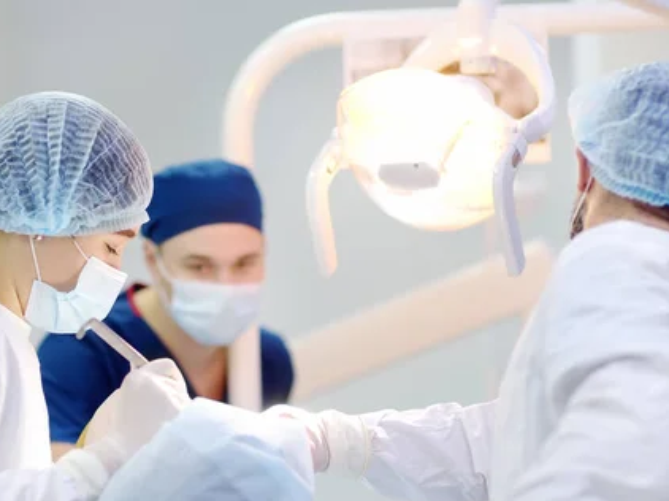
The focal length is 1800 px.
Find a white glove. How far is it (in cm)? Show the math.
Position in the image: (126, 424)
Endpoints: (75, 481), (176, 367)
Apparent size = sqrt((176 - 75)**2 + (481 - 367)**2) = 152 px
Actual size ~ 17.8 cm
Depth = focal length * actual size / apparent size = 1800 * 17.8 / 152 = 210.8 cm
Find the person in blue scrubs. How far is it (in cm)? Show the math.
Position in the image: (178, 300)
Endpoints: (57, 455), (257, 189)
Apparent size = sqrt((257 - 57)**2 + (455 - 189)**2) = 333 px
Actual size ~ 57.1 cm
Depth = focal length * actual size / apparent size = 1800 * 57.1 / 333 = 308.6 cm
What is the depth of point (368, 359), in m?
2.883
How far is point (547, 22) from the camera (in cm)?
253.7
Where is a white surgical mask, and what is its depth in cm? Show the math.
Position in the image: (73, 300)
Endpoints: (26, 317), (126, 275)
Apparent size = sqrt((126 - 26)**2 + (317 - 275)**2) = 108 px
Actual size ~ 13.2 cm
Depth = focal length * actual size / apparent size = 1800 * 13.2 / 108 = 220.0 cm
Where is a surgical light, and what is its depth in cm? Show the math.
Position in the image: (436, 138)
Endpoints: (309, 221), (547, 68)
Apparent size = sqrt((547 - 309)**2 + (221 - 68)**2) = 283 px
Actual size ~ 35.4 cm
Depth = focal length * actual size / apparent size = 1800 * 35.4 / 283 = 225.2 cm
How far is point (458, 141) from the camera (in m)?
2.267
